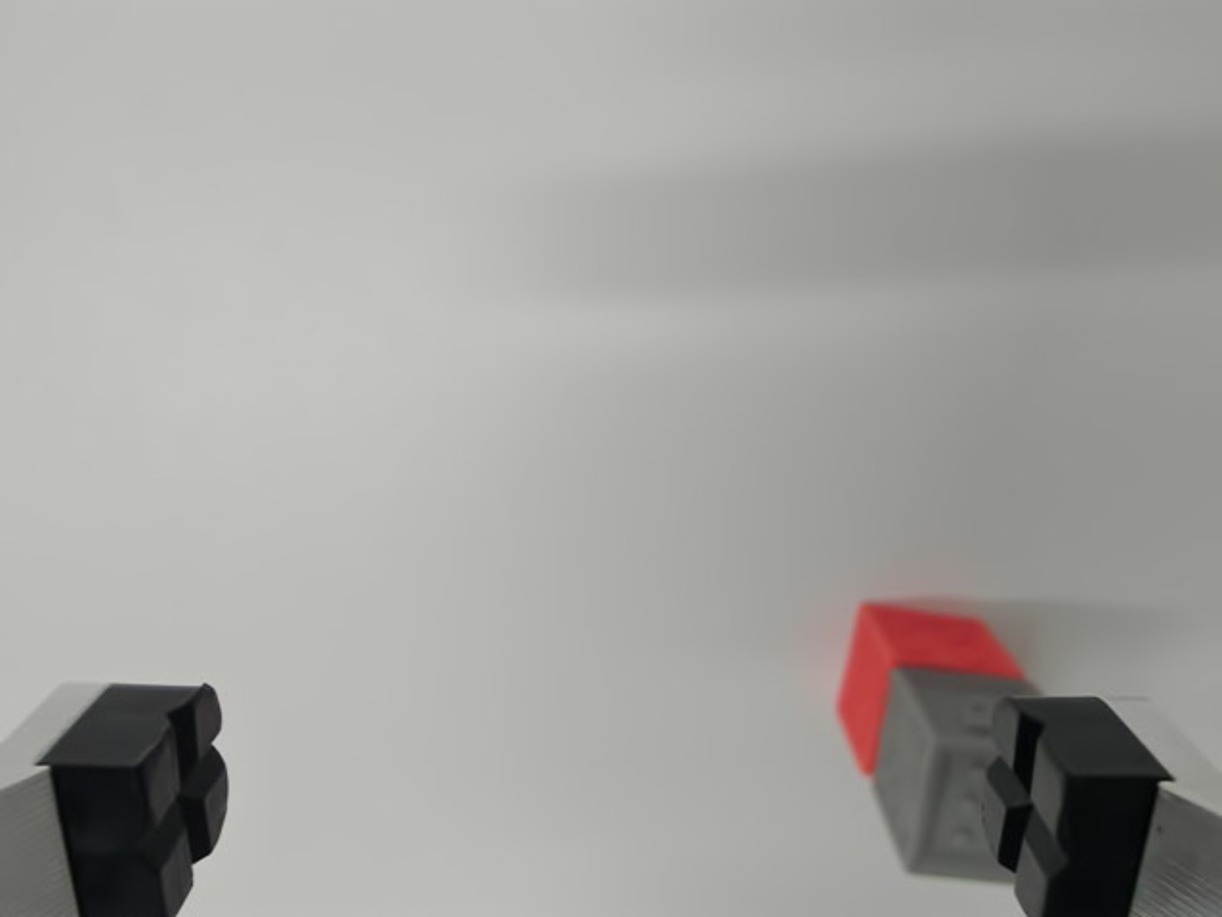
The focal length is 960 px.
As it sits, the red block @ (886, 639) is 48 millimeters tall.
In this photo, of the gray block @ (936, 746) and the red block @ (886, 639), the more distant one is the red block.
